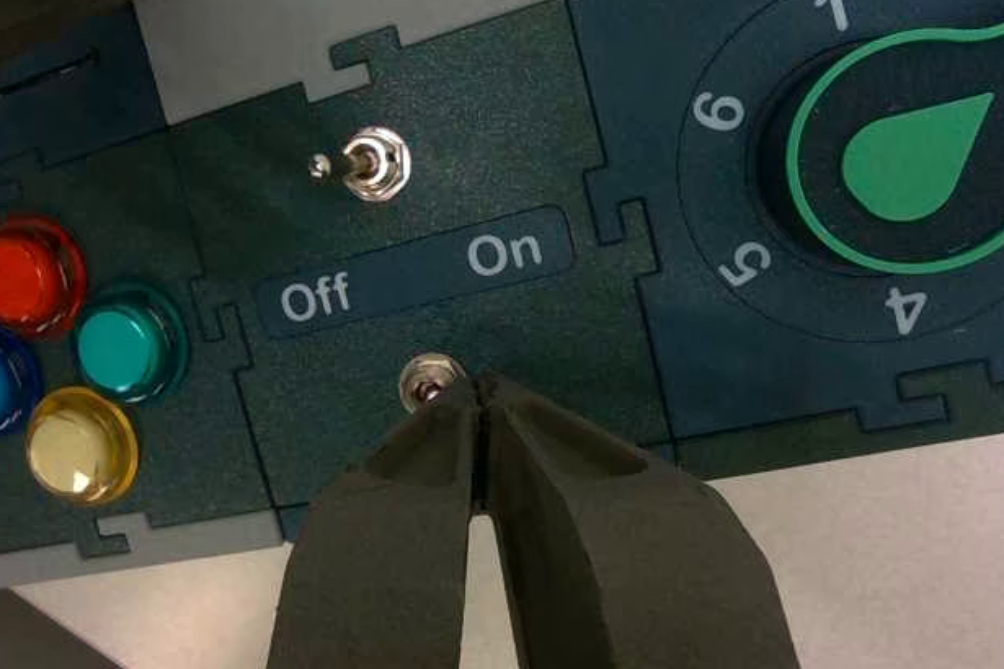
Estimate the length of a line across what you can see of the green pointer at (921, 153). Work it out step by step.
Physical span ≈ 1.7 cm
Edge pixels: (911, 112), (935, 210)
Span in pixels = √((935 − 911)² + (210 − 112)²) = 101 px
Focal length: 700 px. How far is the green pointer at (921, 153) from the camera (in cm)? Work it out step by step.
Distance = focal length × physical span / span in pixels = 700 × 1.7 / 101 = 11.8 cm
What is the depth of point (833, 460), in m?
0.15
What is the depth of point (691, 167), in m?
0.15
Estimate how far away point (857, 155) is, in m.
0.12
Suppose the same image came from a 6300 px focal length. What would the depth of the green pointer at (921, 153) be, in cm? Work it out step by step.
Distance = focal length × physical span / span in pixels = 6300 × 1.7 / 101 = 106.0 cm
